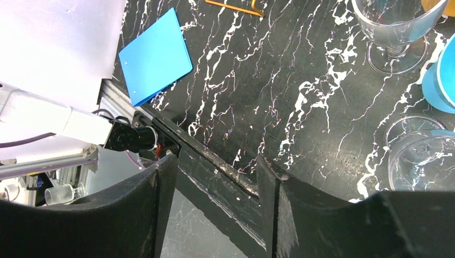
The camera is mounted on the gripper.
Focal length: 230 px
Prompt: Distance from the jaw tips to the blue cup along the approach axis? A rough figure will do. Tell me briefly.
Response: Looks like 5 centimeters.

Prompt: What left-right shift would put the TCP in line with the blue cup? A rough figure will do. Tell me briefly.
Response: Maybe 16 centimeters right.

